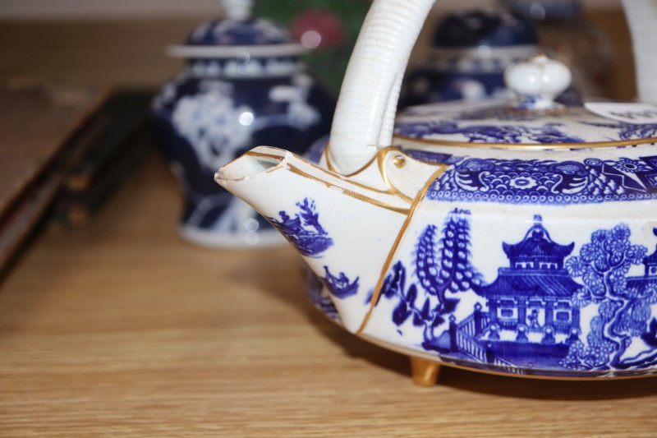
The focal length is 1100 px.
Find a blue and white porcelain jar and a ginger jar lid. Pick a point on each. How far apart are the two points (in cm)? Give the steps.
Blue and white porcelain jar: at (469, 57), depth ≈ 61.2 cm
Ginger jar lid: at (484, 30), depth ≈ 60.9 cm
Offset in the image plane ≈ 1.6 cm
Depth offset = 61.2 − 60.9 = 0.3 cm
Total distance = √(offset in the image plane² + depth offset²) = √(1.6² + 0.3²) = 1.6 cm
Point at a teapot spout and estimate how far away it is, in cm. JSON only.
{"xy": [323, 222], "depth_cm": 39.3}
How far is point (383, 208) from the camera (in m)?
0.39
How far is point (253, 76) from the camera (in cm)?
60.2
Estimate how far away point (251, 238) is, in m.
0.61
